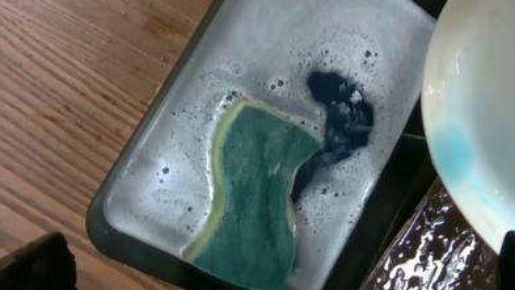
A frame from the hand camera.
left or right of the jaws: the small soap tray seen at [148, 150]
I'd say left.
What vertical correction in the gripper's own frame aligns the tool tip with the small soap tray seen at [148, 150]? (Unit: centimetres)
For the arm to point straight at the small soap tray seen at [148, 150], its up/down shift in the gripper frame is 8.1 centimetres down.
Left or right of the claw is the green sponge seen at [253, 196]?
Left, as far as I can tell.
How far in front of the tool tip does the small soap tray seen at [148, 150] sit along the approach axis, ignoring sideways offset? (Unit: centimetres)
17.1 centimetres.
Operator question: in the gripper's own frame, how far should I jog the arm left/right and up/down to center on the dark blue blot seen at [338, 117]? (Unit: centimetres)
To center the dark blue blot seen at [338, 117] on the tool axis, the gripper moves 4.0 centimetres right and 8.1 centimetres down.
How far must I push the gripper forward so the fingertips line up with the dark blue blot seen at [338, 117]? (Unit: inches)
The dark blue blot seen at [338, 117] is 8.6 inches ahead.
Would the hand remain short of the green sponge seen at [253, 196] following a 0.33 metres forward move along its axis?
No
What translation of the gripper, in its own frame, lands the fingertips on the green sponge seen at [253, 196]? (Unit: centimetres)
In the tool frame, the offset from the fingertips to the green sponge seen at [253, 196] is 2.2 centimetres left, 11.2 centimetres down and 16.3 centimetres forward.
